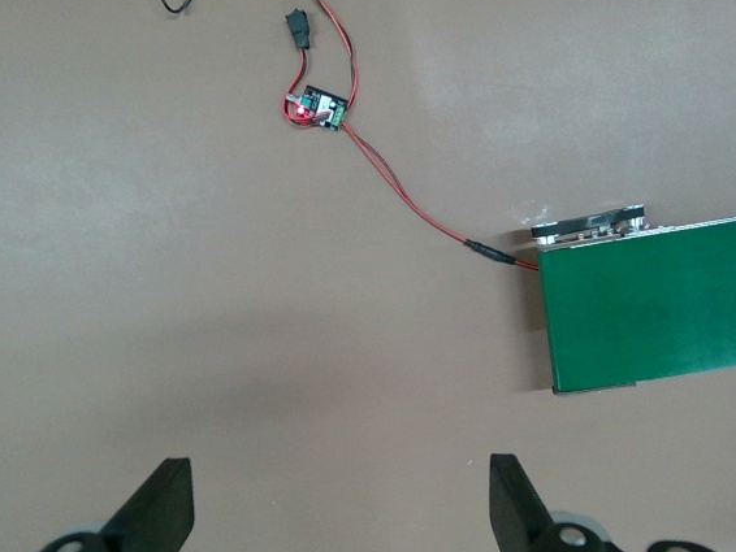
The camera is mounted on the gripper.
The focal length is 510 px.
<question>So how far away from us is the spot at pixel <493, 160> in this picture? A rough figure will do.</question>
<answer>55 centimeters</answer>
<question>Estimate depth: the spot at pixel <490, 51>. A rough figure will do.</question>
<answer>54 centimeters</answer>
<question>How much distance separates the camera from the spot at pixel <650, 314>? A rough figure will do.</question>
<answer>50 centimeters</answer>
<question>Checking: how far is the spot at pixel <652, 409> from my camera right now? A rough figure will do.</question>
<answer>58 centimeters</answer>
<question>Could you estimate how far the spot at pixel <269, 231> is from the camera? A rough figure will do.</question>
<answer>58 centimeters</answer>
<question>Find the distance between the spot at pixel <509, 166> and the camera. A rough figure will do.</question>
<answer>55 centimeters</answer>
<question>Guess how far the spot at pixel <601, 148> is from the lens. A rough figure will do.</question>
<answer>54 centimeters</answer>
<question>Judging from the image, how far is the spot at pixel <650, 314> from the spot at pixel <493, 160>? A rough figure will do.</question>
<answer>23 centimeters</answer>
